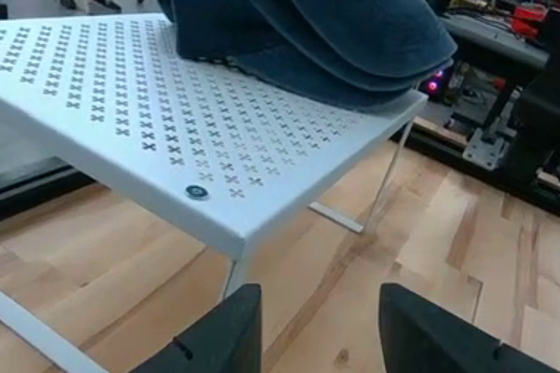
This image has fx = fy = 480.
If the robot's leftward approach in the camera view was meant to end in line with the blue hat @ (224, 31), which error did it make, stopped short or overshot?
stopped short
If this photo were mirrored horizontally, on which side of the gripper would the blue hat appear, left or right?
right
